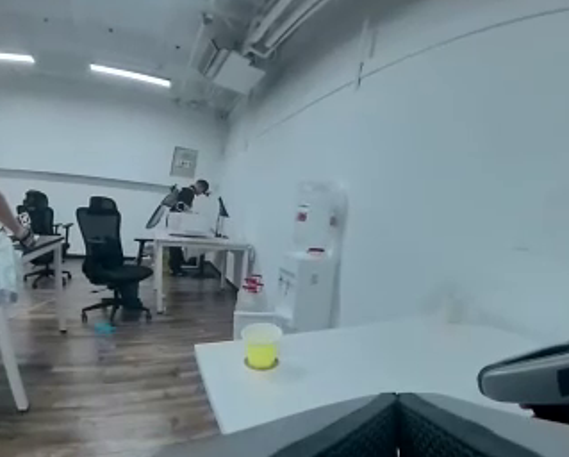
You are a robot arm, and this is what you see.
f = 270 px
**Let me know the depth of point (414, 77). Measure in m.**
1.33 m.

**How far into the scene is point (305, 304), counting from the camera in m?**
1.60 m.

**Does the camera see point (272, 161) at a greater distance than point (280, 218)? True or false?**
True.

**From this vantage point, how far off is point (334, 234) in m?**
1.75 m.

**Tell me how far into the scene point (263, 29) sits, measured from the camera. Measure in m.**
2.36 m.

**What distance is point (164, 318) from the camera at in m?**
2.66 m.

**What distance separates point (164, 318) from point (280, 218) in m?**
1.49 m.

